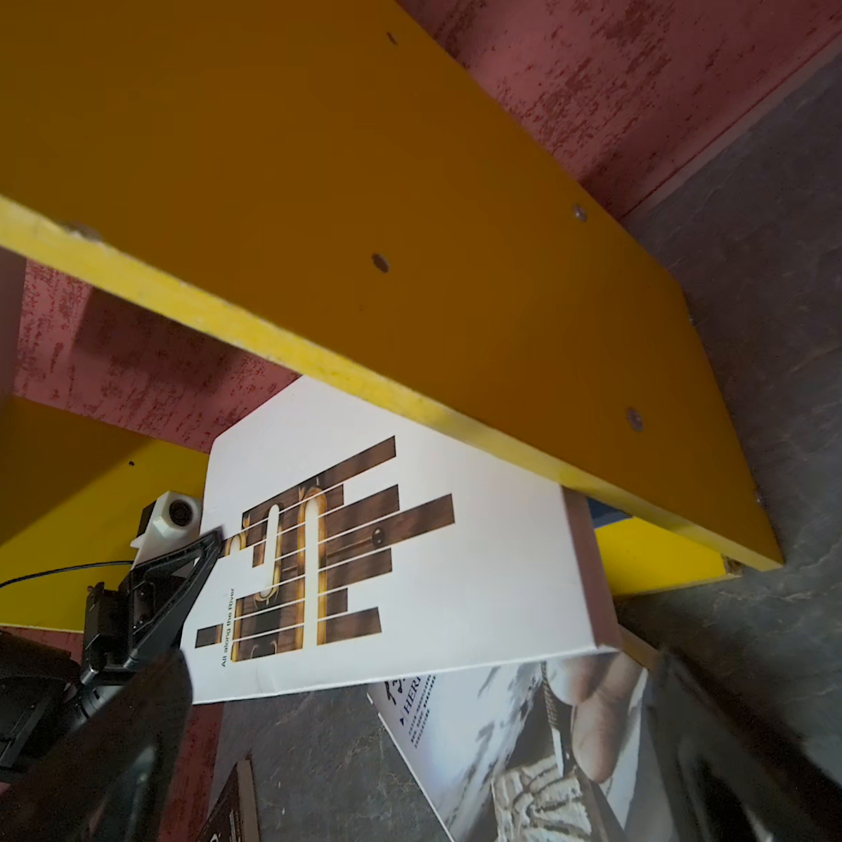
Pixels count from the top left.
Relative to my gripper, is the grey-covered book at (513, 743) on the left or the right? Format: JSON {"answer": "right"}
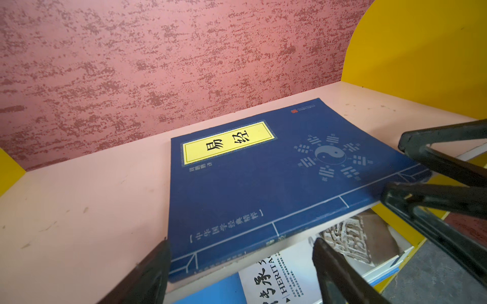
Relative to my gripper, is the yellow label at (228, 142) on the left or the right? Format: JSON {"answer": "left"}
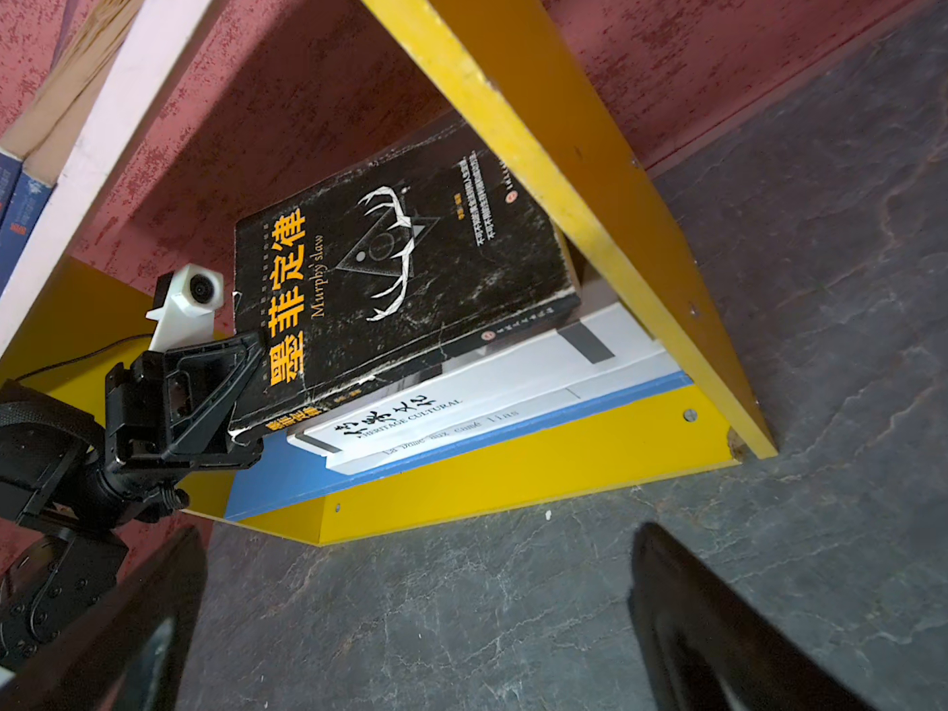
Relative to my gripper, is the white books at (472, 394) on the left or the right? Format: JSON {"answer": "right"}
